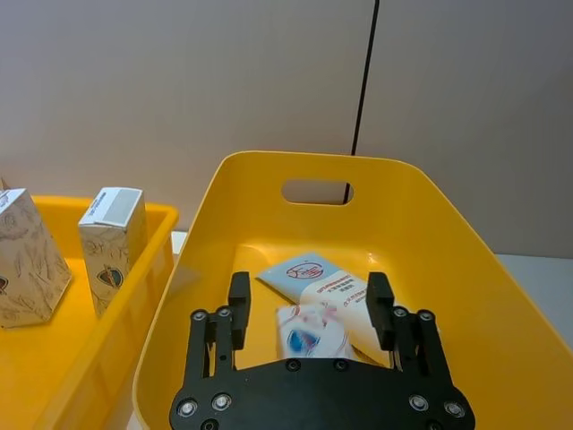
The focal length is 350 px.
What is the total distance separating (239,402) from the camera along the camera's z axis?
0.350 feet

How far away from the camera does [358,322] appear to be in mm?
287

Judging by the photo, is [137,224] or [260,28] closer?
[137,224]

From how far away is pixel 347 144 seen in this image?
38.1 centimetres

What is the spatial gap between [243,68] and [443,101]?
20.3 centimetres

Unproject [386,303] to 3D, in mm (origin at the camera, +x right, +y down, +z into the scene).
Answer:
(44, 39, 157)

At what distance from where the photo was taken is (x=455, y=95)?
34.9cm

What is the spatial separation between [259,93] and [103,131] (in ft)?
0.584

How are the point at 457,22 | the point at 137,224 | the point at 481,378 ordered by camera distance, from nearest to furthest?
the point at 481,378, the point at 137,224, the point at 457,22

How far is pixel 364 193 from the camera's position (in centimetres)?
39.4

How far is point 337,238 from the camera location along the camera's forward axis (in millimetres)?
422

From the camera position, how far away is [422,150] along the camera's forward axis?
1.246 feet

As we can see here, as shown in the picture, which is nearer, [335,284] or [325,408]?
[325,408]

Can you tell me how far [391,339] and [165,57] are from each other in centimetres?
32.9

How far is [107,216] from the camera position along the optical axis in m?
0.267

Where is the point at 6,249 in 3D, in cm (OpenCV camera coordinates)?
(-20.9, 2.5, 25.9)

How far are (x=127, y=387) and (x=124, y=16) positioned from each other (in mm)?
321

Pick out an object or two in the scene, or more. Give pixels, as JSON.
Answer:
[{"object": "carton", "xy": [309, 332]}]
